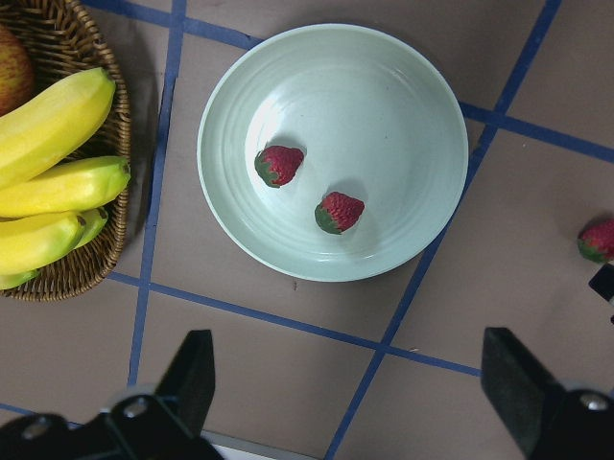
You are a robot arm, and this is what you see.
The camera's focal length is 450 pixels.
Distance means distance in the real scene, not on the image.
**Question:** Estimate the distance that separates point (493,334) and point (186,399). Roughly is fine. Say it as you would aloud.
**Answer:** four inches

**Question:** Estimate the distance that separates point (471,161) and point (567,220). Roughly is fine. Say it as you would aloud.
**Answer:** four inches

**Question:** Estimate the distance that separates point (176,70) and point (216,403). Roughly is fine. Say it as you would aloud.
**Answer:** fourteen inches

**Question:** the depth at point (471,161)? Roughly is fine. Say it as you would aloud.
**Answer:** fourteen inches

**Question:** Where along the depth axis is point (493,334), counting from the camera? Roughly is fine. Say it as you would aloud.
**Answer:** five inches

**Question:** Is point (186,399) farther from the camera than point (567,220)? Answer yes or no.
**Answer:** no

